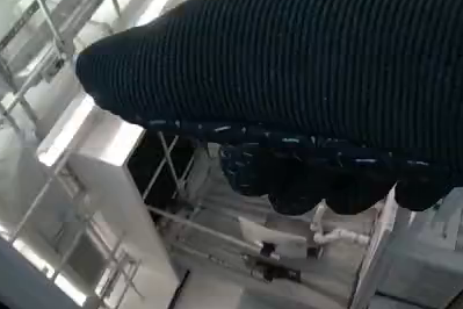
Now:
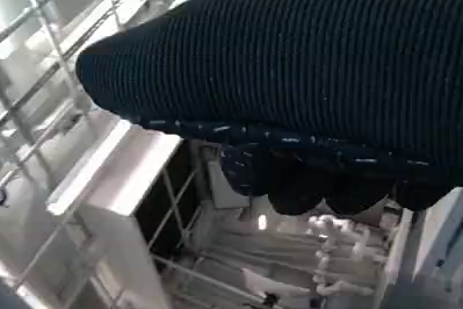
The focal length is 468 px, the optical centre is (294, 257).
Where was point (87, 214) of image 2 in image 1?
[78, 164]
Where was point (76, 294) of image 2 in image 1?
[72, 246]
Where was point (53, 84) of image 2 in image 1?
[34, 26]
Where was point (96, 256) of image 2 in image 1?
[91, 207]
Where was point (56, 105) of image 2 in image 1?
[38, 49]
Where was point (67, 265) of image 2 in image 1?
[62, 217]
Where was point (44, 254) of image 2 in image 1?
[38, 207]
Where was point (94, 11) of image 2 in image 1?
out of view
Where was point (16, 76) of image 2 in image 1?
out of view
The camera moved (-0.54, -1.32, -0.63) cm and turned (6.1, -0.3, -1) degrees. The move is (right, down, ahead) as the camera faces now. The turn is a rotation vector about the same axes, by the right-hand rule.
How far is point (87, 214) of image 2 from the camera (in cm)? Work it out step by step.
Same point in image 1: (78, 164)
Lens distortion: small
Without the rotation = (78, 164) rotated by (-6.1, 0.3, 1) degrees = (86, 211)
Parallax in y = 211 - 214 = -3 px, too small to triangulate
Depth by eye ≈ 337.2 cm
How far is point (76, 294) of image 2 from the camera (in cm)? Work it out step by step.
Same point in image 1: (72, 246)
Lens distortion: small
Without the rotation = (72, 246) rotated by (-6.1, 0.3, 1) degrees = (74, 292)
Parallax in x = 74 - 76 = -2 px, too small to triangulate
Depth by eye ≈ 361.5 cm
